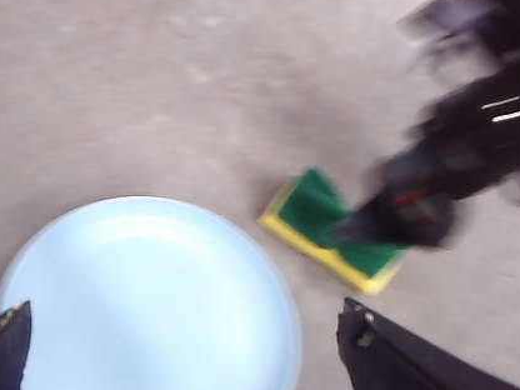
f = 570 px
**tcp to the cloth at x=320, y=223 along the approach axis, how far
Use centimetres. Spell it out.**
Thirty-one centimetres

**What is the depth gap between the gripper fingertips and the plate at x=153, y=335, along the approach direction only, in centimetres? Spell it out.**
Twenty-three centimetres

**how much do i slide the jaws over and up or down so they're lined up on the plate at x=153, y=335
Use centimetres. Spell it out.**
Left by two centimetres and down by sixteen centimetres

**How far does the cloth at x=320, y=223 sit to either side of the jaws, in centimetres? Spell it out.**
Right by eleven centimetres

